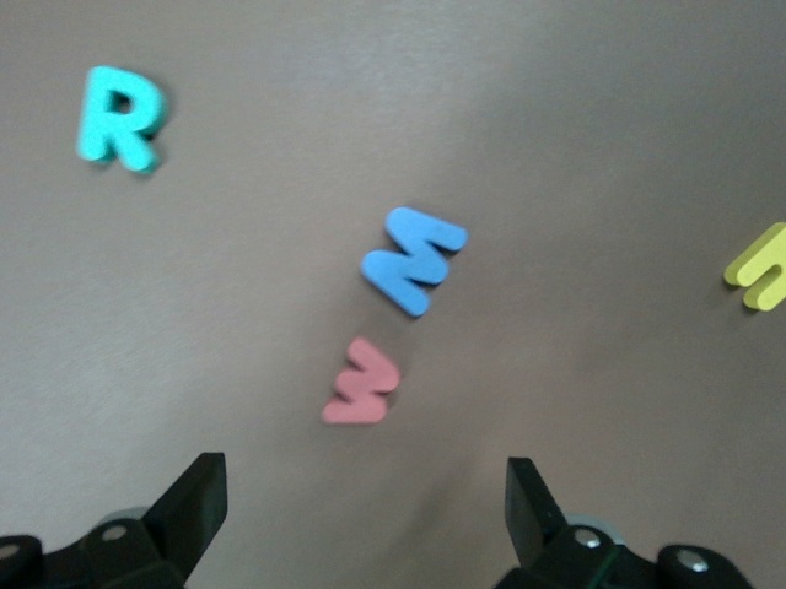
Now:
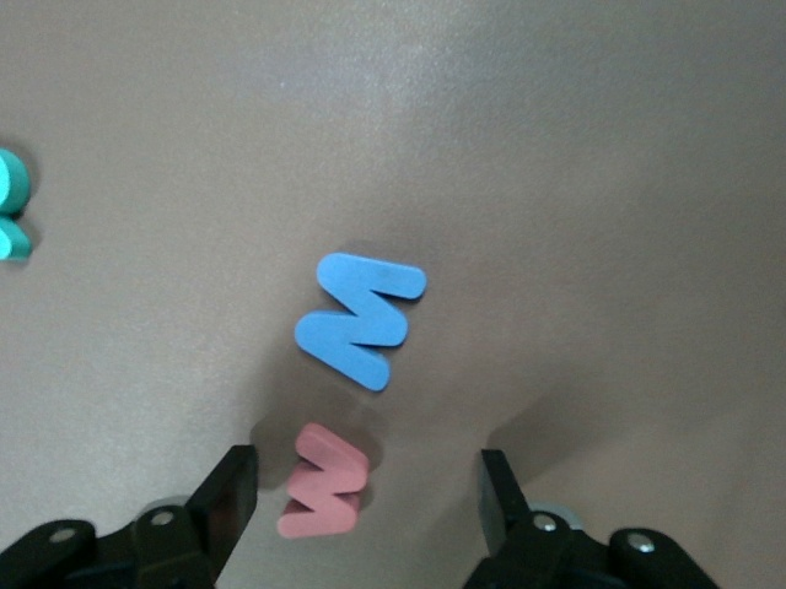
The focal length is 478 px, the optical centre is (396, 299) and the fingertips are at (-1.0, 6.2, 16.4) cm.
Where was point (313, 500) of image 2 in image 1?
[354, 394]
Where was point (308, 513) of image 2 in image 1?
[348, 404]
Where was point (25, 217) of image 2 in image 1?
[158, 140]
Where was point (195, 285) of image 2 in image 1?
[286, 216]
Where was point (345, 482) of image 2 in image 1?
[381, 384]
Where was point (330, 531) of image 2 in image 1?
[363, 421]
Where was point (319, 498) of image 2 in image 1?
[359, 394]
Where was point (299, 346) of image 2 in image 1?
[362, 275]
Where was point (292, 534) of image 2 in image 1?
[332, 420]
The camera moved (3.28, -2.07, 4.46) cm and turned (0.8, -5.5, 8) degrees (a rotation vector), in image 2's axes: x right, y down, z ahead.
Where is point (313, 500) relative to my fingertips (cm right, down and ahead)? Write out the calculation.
In image 1: (354, 394)
Lens distortion: small
With the camera's turn undone = (354, 394) rotated by (-0.8, 5.5, -8) degrees = (414, 402)
Disparity in x = 414 - 313 = 101 px
Pixels from centre = 414 - 396 = 18 px
Depth = (focal length * move right - pixels from centre * move ahead) / disparity = (478 * 3.28 - 18 * 4.46) / 101 = (1567.84 - 80.28) / 101 = 1487.56 / 101 = 14.7 cm
Right of the camera = (x - centre x) * depth / focal length = (313 - 396) * 14.7 / 478 = -2.6 cm
Down from the camera = (y - centre y) * depth / focal length = (500 - 299) * 14.7 / 478 = 6.2 cm
Offset = (right, down, depth) - fingertips = (-2.6, 6.2, 14.7) - (-1.0, 6.2, 16.4) = (-1.6, 0.0, -1.7) cm
Between the fingers? yes
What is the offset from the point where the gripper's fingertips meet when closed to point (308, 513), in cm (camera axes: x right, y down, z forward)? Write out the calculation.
In image 1: (348, 404)
Lens distortion: small
With the camera's turn undone = (348, 404) rotated by (-0.8, 5.5, -8) degrees = (409, 413)
Disparity in x = 409 - 308 = 101 px
Pixels from centre = 409 - 396 = 13 px
Depth = (focal length * move right - pixels from centre * move ahead) / disparity = (478 * 3.28 - 13 * 4.46) / 101 = (1567.84 - 57.98) / 101 = 1509.86 / 101 = 14.9 cm
Right of the camera = (x - centre x) * depth / focal length = (308 - 396) * 14.9 / 478 = -2.7 cm
Down from the camera = (y - centre y) * depth / focal length = (513 - 299) * 14.9 / 478 = 6.7 cm
Offset = (right, down, depth) - fingertips = (-2.7, 6.7, 14.9) - (-1.0, 6.2, 16.4) = (-1.7, 0.5, -1.5) cm
Between the fingers? yes
